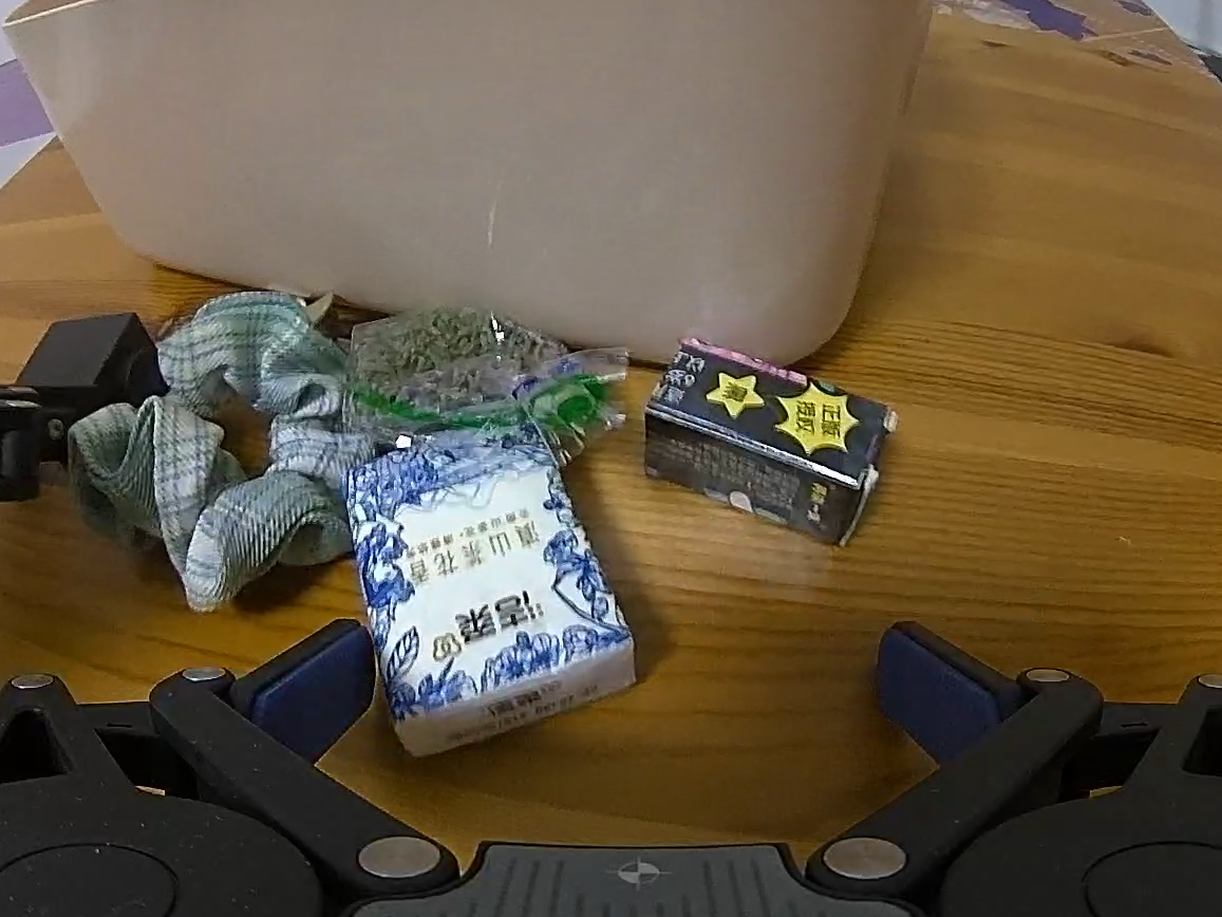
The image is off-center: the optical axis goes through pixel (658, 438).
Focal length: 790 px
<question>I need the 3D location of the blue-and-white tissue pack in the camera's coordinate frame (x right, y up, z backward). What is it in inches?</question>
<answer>(-1.0, -1.3, -5.6)</answer>
